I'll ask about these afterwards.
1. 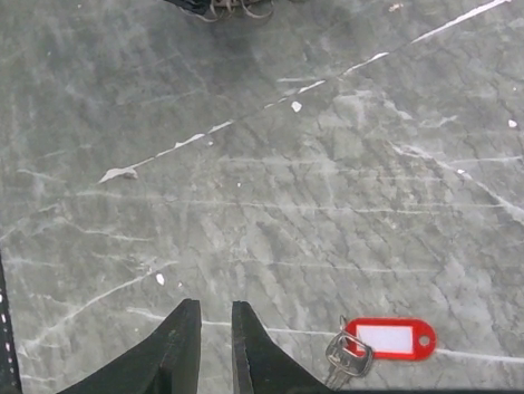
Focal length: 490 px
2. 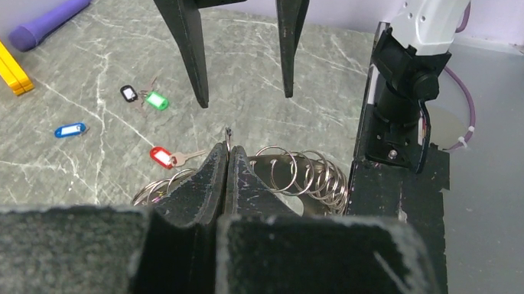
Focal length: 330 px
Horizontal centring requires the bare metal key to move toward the right.
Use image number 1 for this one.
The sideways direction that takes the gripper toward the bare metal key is right.
